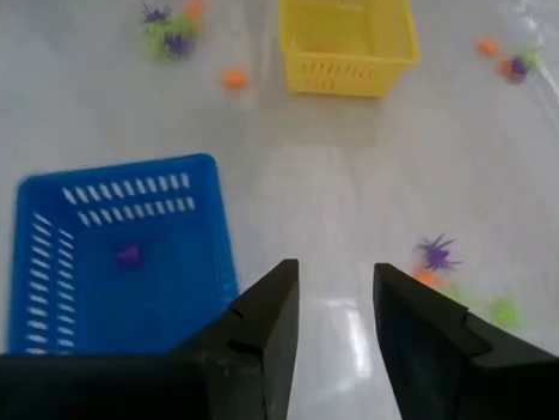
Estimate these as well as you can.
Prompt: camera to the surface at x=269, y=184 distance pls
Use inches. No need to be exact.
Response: ~12 in

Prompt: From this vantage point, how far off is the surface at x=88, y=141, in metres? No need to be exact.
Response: ~0.32 m

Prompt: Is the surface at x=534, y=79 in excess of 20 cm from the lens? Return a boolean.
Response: true

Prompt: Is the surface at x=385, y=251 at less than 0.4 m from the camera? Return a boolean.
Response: true

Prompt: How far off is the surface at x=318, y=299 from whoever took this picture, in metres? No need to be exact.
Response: ~0.27 m

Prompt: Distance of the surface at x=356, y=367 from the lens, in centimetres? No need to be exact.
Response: ~25 cm

